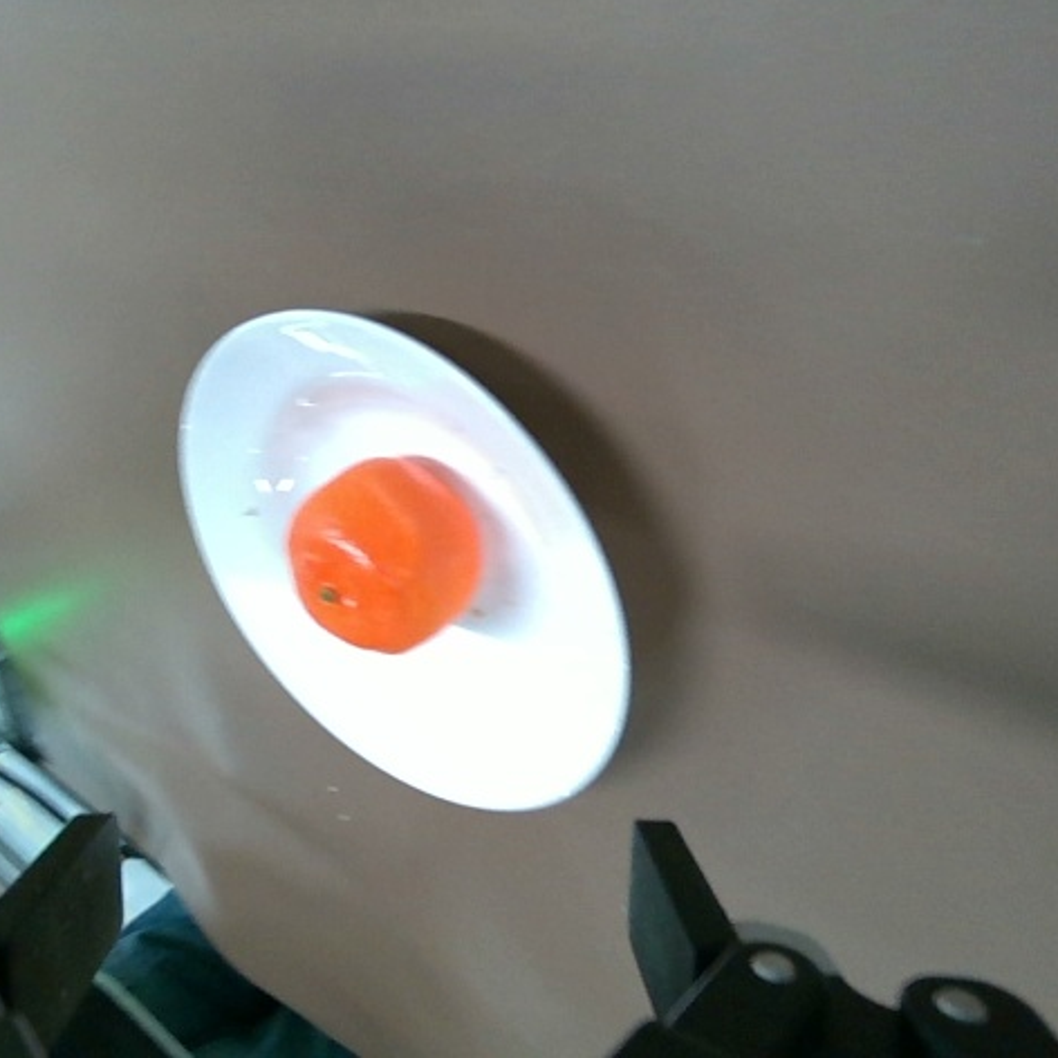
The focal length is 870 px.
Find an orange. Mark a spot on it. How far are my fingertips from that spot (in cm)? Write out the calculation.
Where the fingertips would meet: at (383, 839), depth ≈ 16.4 cm
Orange: at (382, 543), depth ≈ 30.2 cm
Ahead = object depth − fingertip depth = 30.2 − 16.4 = 13.8 cm
Right of the fingertips ≈ -0.9 cm
Down from the fingertips ≈ -5.3 cm
Distance = √(ahead² + right² + down²) = √(13.8² + (-0.9)² + (-5.3)²) = 14.8 cm
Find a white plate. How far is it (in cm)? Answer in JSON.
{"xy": [496, 716], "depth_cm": 36.0}
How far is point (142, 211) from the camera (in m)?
0.376
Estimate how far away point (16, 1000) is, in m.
0.113
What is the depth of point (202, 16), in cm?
30.5
